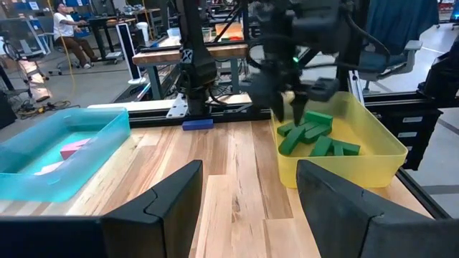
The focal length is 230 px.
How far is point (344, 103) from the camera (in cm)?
54.3
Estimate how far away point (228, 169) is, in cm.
43.3
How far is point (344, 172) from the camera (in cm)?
34.8
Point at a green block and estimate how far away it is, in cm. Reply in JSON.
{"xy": [290, 142], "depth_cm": 45.7}
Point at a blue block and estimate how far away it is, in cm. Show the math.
Pixel: (198, 125)
Edge pixels: (182, 126), (212, 123)
Size in pixels = √((212 - 182)² + (126 - 123)²) = 30 px
True size ≈ 7.4 cm
Depth = focal length · true size / size in pixels = 230 · 7.4 / 30 = 56.7 cm
